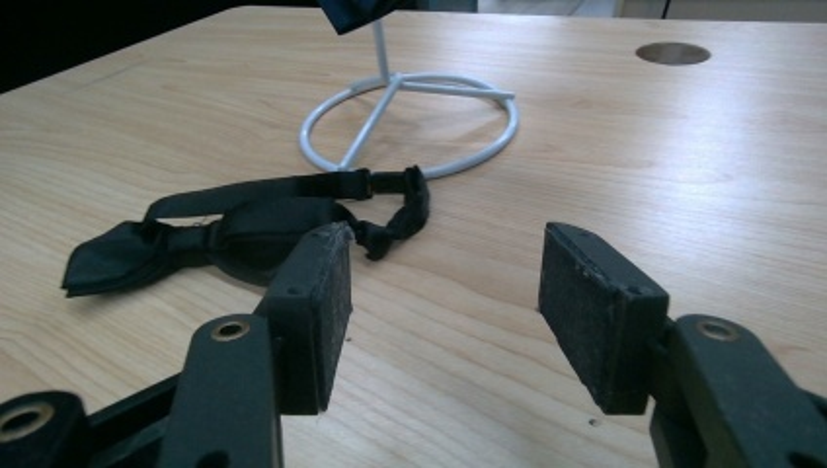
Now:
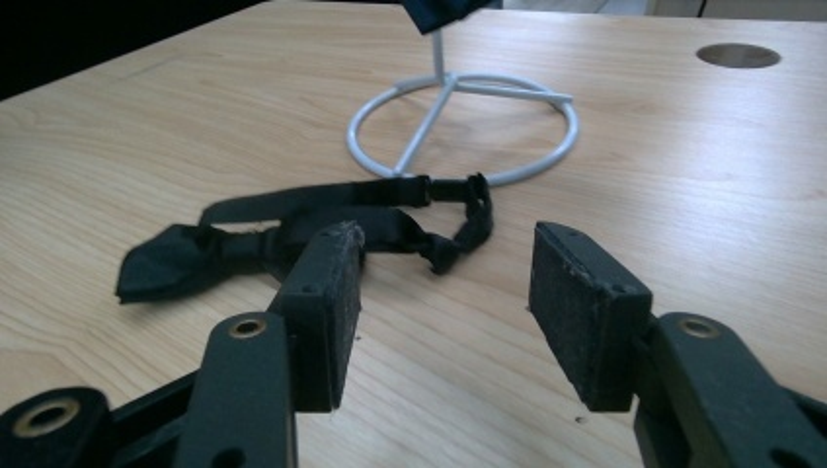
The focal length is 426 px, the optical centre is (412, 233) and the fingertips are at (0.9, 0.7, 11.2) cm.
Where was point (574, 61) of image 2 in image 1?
[520, 60]
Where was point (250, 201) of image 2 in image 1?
[195, 197]
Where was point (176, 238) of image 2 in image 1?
[125, 234]
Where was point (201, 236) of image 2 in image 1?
[147, 231]
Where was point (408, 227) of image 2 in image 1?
[343, 216]
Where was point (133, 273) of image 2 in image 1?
[80, 268]
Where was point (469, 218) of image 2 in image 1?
[403, 207]
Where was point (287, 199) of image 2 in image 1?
[230, 194]
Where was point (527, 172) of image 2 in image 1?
[466, 164]
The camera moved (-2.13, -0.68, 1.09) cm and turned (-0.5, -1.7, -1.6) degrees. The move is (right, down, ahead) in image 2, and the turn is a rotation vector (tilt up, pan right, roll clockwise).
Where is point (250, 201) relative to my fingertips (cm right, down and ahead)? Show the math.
Same point in image 1: (195, 197)
Lens distortion: small
Corrected for the turn = (195, 197) rotated by (0.5, 1.7, 1.6) degrees = (212, 188)
Shift in x = 212 - 250 = -38 px
Pixels from centre = 212 - 412 = -200 px
Depth = (focal length × move right - pixels from centre × move ahead) / shift = (426 × (-2.13) - (-200) × 1.09) / (-38) = (-907.38 - (-218)) / (-38) = -689.38 / (-38) = 18.1 cm
Right of the camera = (x - centre x) × depth / focal length = (250 - 412) × 18.1 / 426 = -6.9 cm
Down from the camera = (y - centre y) × depth / focal length = (201 - 233) × 18.1 / 426 = -1.4 cm
Offset = (right, down, depth) - fingertips = (-6.9, -1.4, 18.1) - (0.9, 0.7, 11.2) = (-7.8, -2.1, 6.9) cm
Between the fingers? no
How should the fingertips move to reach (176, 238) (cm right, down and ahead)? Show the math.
Same point in image 1: (125, 234)
Lens distortion: small
Corrected for the turn = (125, 234) rotated by (0.5, 1.7, 1.6) degrees = (143, 223)
Shift in x = 143 - 176 = -33 px
Pixels from centre = 143 - 412 = -269 px
Depth = (focal length × move right - pixels from centre × move ahead) / shift = (426 × (-2.13) - (-269) × 1.09) / (-33) = (-907.38 - (-293.21)) / (-33) = -614.17 / (-33) = 18.6 cm
Right of the camera = (x - centre x) × depth / focal length = (176 - 412) × 18.6 / 426 = -10.3 cm
Down from the camera = (y - centre y) × depth / focal length = (238 - 233) × 18.6 / 426 = 0.2 cm
Offset = (right, down, depth) - fingertips = (-10.3, 0.2, 18.6) - (0.9, 0.7, 11.2) = (-11.2, -0.5, 7.4) cm
Between the fingers? no
